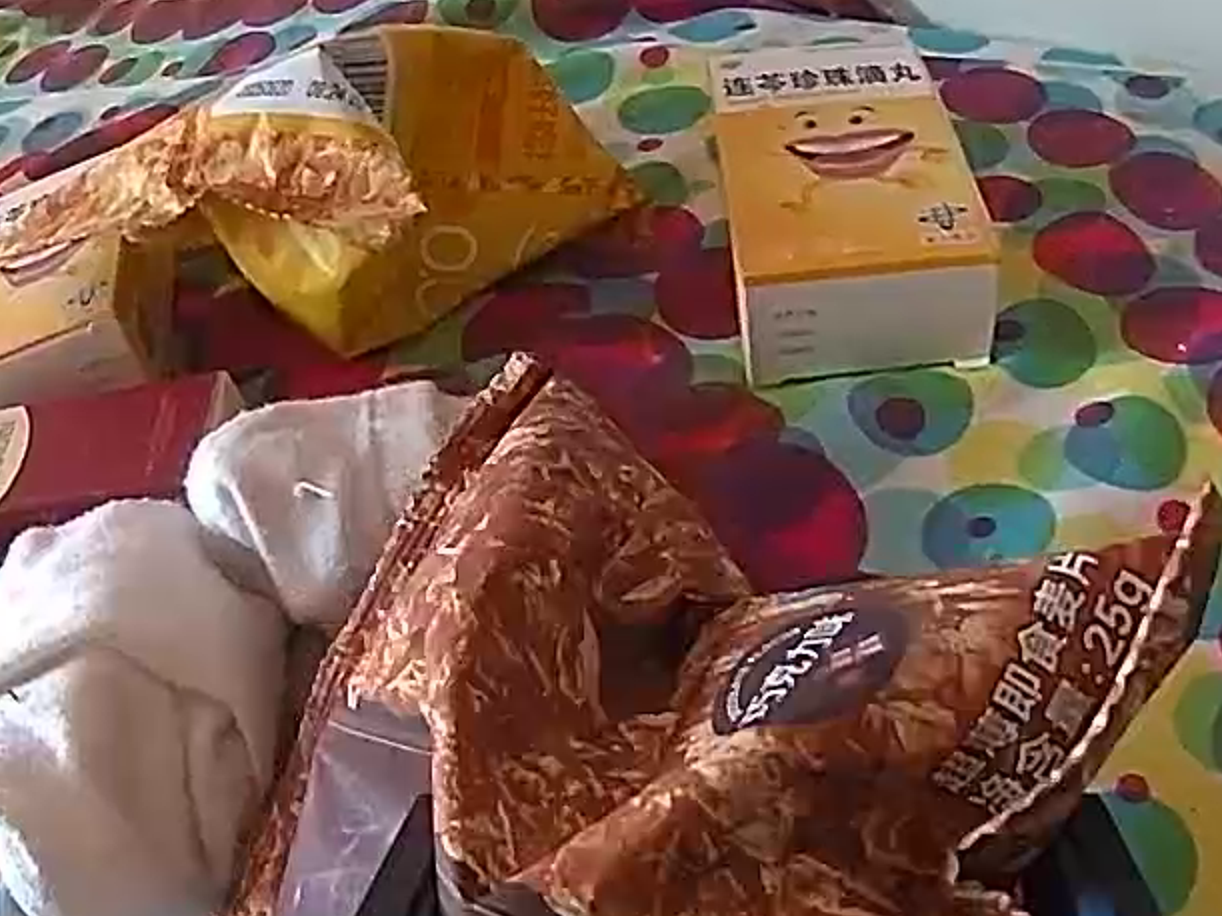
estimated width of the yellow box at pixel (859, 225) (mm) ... 51
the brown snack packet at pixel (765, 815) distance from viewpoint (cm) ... 10
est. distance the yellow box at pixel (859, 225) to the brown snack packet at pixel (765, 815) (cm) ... 16
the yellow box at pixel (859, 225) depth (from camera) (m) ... 0.24
